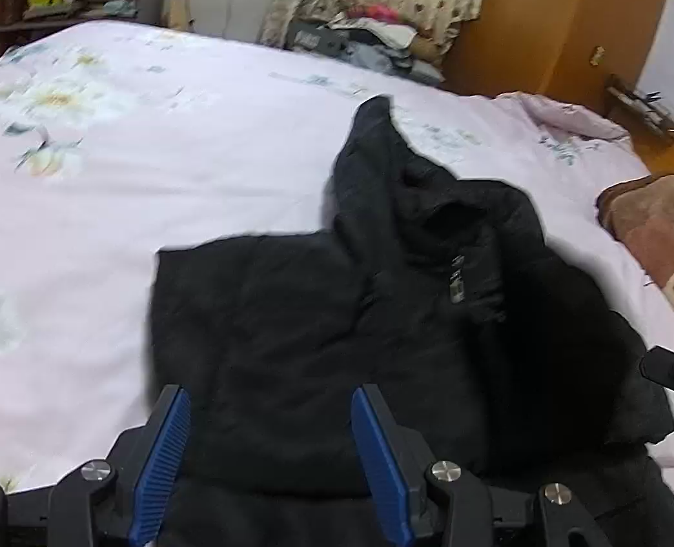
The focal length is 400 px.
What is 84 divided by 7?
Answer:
12
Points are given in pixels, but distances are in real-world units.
Determine the distance from point (179, 22) to point (18, 11).
Answer:
73.6 cm
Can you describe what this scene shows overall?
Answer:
A dark jacket is lying partly folded on a bed with a pale floral cover, and gripper fingers are visible at the bottom of the view. In the background there is a pile of assorted items, some patterned fabric and a brown wooden surface.
Tell me: the bed at pixel (16, 209) or point (179, 22), which is nearer the camera?
Answer:
the bed at pixel (16, 209)
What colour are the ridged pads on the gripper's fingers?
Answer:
Blue
